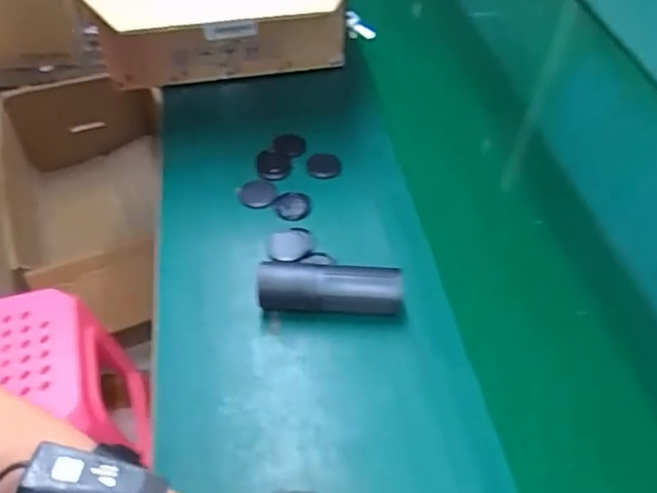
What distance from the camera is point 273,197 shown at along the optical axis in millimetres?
790

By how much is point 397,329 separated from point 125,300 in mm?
766

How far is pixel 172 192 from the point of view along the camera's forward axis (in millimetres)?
803

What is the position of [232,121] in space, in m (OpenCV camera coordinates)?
(-0.156, -0.200, 0.922)

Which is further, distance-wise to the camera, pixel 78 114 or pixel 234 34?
pixel 78 114

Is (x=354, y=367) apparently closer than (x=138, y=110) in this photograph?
Yes

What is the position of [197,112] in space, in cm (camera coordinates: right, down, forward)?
(-21.9, -22.0, 95.0)

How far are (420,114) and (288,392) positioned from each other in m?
0.75

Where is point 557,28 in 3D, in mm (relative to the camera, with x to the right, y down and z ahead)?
(534, -505, 1347)

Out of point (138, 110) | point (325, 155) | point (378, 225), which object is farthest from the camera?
point (138, 110)

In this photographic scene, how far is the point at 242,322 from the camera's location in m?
0.66

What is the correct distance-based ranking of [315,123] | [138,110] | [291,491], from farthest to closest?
[138,110], [315,123], [291,491]

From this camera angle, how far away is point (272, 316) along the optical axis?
65.9 cm

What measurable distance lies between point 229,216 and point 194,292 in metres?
0.13

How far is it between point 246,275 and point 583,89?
0.91 meters

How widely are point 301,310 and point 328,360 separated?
68mm

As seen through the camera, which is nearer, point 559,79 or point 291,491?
point 291,491

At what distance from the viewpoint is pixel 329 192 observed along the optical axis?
797mm

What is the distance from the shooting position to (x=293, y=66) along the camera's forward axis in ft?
3.23

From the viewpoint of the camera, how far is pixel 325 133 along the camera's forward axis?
90.5cm

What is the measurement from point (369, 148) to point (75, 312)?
0.61 m

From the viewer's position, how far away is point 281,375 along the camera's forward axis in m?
0.60

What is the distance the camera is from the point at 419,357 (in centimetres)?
65.6
